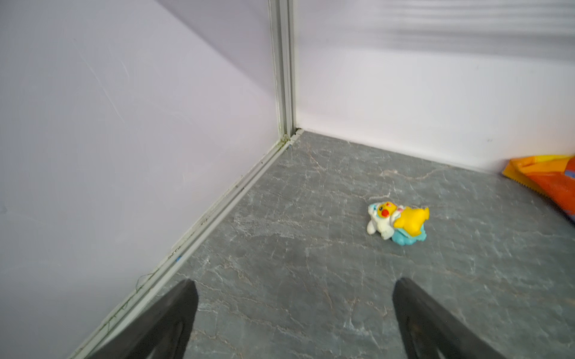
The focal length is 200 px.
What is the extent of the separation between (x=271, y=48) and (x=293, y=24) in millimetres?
64

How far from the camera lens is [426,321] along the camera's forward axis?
78 mm

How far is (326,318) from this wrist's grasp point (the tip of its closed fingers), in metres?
0.150

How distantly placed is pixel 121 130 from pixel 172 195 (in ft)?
0.343

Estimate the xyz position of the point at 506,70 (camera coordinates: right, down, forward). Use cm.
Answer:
(33.1, -15.1, 30.8)

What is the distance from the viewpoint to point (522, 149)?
346 mm

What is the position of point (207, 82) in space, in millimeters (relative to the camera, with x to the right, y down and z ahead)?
(-128, -136, 312)

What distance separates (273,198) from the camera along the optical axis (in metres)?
0.336

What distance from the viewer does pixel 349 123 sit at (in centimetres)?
47.1

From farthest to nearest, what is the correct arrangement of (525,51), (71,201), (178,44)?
(525,51) > (178,44) > (71,201)

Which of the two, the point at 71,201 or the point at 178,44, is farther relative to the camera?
the point at 178,44

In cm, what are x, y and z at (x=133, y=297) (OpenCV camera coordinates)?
(-21.1, 15.3, 27.1)

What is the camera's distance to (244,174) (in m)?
0.433

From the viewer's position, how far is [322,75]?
0.441 meters

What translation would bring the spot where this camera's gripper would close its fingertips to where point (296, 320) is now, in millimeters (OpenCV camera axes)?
(7, 90, 116)

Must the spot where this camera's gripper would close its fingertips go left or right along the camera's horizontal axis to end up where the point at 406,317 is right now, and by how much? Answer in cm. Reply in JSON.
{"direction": "right", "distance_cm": 5.2}

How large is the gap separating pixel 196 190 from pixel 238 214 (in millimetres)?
83

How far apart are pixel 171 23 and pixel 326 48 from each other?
10.96 inches

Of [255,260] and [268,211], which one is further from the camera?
[268,211]

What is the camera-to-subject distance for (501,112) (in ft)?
1.104

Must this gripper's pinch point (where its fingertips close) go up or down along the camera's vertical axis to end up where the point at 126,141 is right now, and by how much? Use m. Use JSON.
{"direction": "up", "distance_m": 0.088}

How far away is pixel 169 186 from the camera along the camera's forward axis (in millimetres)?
292

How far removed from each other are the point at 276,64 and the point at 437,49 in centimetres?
29.5

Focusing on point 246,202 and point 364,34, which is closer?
point 246,202

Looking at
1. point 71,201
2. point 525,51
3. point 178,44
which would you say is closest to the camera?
point 71,201

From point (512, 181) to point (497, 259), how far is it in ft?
0.574

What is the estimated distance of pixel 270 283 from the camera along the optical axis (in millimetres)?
239
